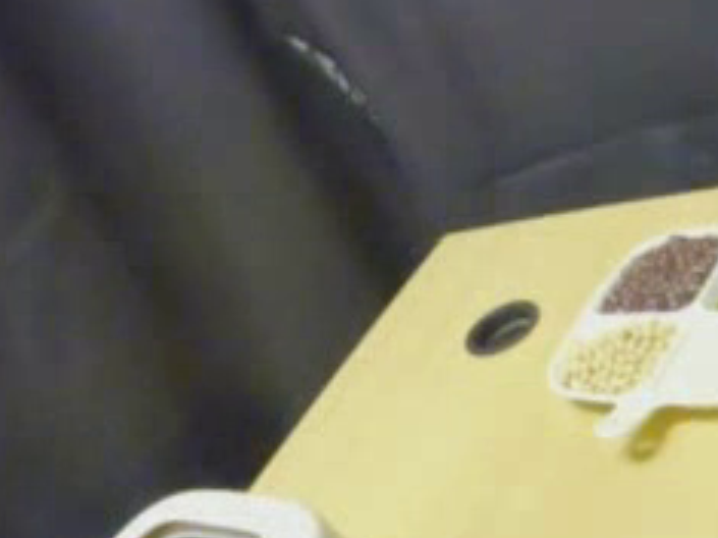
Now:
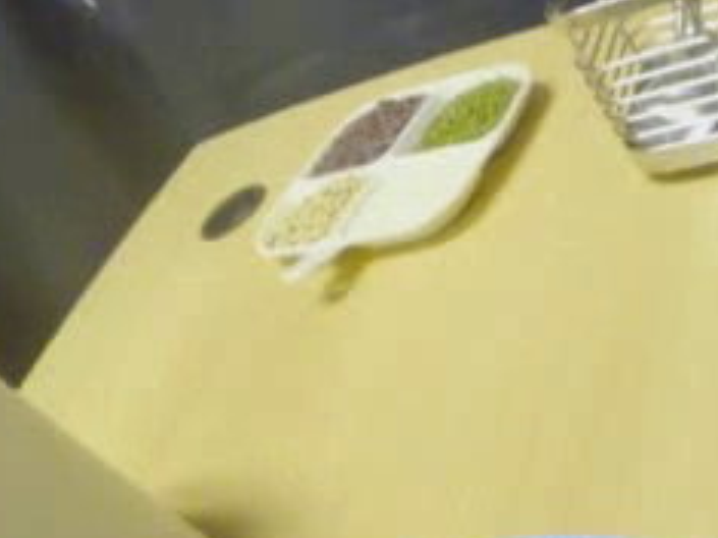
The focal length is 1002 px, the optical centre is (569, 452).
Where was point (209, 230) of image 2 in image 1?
[476, 343]
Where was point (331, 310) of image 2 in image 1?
[639, 469]
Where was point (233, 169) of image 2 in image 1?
[497, 277]
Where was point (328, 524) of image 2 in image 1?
out of view
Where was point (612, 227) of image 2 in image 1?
out of view
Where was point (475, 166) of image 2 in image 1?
out of view
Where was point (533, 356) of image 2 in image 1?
out of view
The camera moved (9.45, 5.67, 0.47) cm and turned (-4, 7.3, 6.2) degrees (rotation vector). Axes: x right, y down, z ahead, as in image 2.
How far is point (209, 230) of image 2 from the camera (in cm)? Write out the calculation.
Match in image 1: (476, 343)
Lens distortion: too large to triangulate
Depth ≈ 64.8 cm
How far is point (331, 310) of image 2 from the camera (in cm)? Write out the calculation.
Match in image 1: (639, 469)
Lens distortion: too large to triangulate
Depth ≈ 50.3 cm
